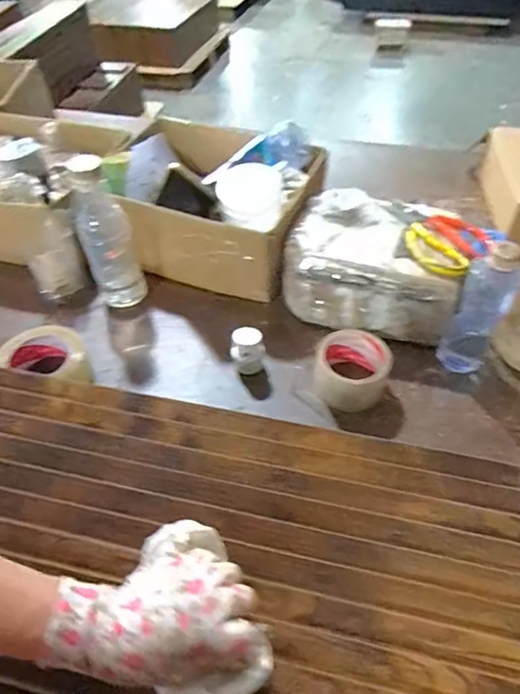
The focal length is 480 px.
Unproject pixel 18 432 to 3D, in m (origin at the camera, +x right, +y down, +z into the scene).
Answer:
(-0.258, 0.093, 0.515)

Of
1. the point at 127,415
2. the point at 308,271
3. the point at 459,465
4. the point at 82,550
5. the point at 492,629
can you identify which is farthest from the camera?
the point at 308,271

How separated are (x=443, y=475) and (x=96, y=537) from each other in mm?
337

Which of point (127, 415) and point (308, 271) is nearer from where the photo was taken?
point (127, 415)

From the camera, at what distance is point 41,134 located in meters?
0.845

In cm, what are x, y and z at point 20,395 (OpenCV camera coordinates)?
(-27.0, 5.6, 54.7)

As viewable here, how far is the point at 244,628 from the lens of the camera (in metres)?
0.343

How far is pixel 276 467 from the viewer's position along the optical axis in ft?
1.571

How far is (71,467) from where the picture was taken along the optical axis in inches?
18.95

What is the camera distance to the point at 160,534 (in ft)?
1.308

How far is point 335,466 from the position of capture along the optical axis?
0.476 metres

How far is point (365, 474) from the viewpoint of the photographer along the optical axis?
470mm

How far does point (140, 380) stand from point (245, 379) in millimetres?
139

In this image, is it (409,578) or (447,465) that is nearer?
(409,578)

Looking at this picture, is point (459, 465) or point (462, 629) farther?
point (459, 465)

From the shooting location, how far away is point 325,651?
366mm

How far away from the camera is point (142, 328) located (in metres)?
0.696

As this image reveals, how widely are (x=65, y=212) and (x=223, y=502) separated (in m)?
0.484

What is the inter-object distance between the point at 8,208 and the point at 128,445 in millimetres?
431

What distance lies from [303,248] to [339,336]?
0.430 feet

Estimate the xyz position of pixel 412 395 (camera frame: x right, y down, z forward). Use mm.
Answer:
(193, 62, 596)

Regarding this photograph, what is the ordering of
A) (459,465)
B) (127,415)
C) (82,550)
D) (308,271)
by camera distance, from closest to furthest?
(82,550), (459,465), (127,415), (308,271)

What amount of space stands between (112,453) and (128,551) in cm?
10.7
